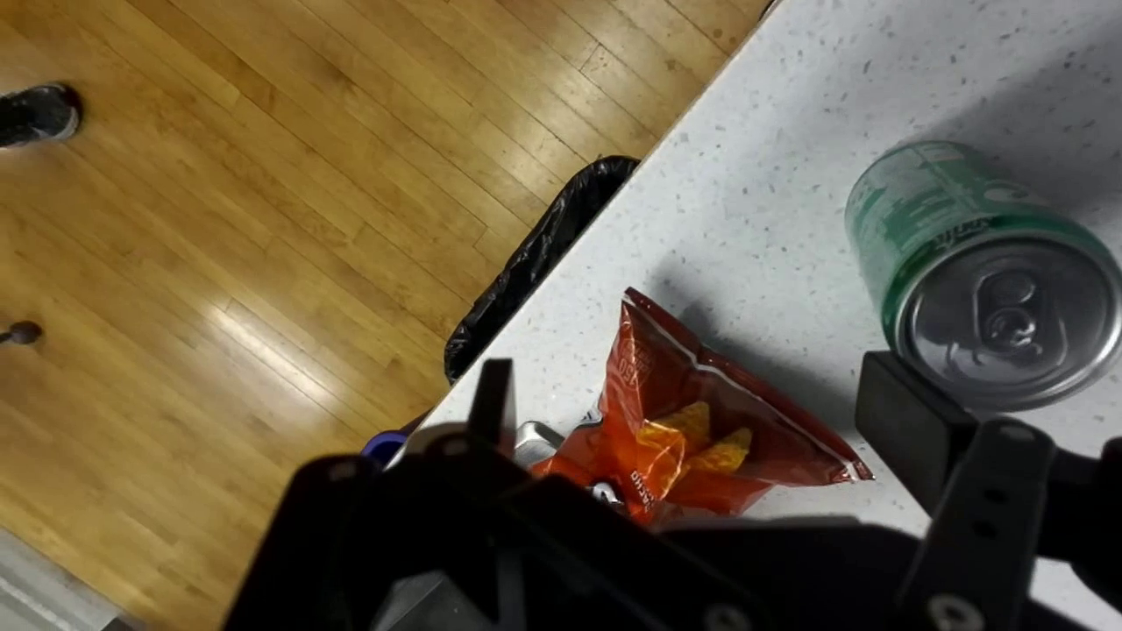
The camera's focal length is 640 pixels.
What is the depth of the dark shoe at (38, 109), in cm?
115.4
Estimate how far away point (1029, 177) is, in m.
0.238
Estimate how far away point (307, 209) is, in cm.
124.8
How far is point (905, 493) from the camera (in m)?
0.310
